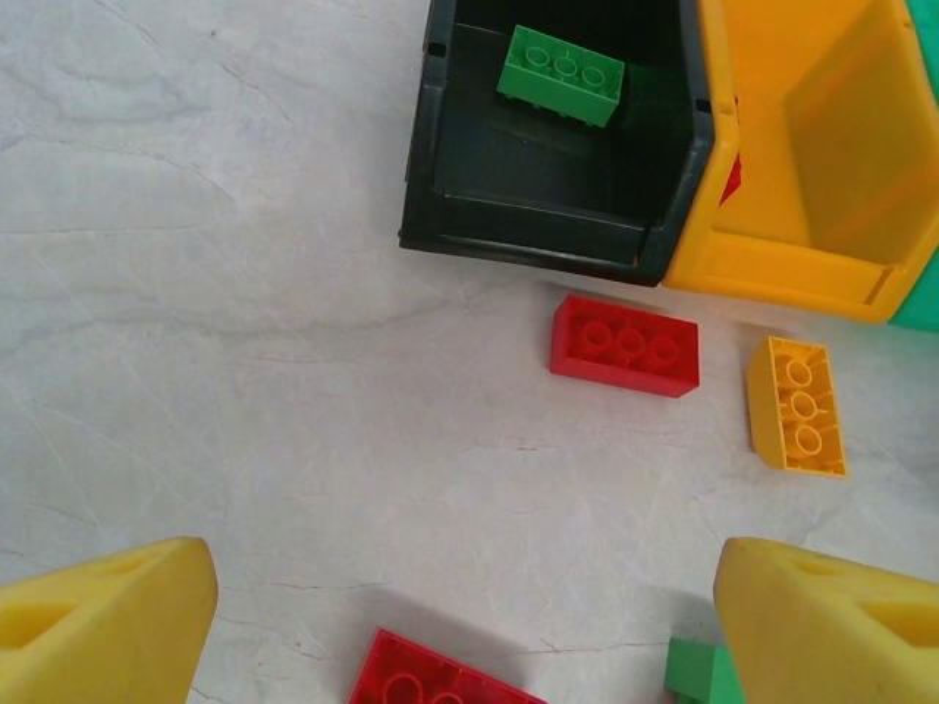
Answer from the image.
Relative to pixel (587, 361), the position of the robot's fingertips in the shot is lower.
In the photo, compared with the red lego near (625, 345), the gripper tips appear lower.
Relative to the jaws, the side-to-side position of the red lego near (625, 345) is 2.9 inches to the right.
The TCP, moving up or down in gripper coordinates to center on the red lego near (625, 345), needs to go 1.5 inches down.
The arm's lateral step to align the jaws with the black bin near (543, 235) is 1.4 inches to the right.
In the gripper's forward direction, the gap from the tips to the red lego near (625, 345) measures 6.6 inches.
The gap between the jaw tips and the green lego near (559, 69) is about 11.6 inches.
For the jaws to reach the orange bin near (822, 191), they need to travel 8.0 inches to the right, 0.5 inches up and 10.3 inches forward.
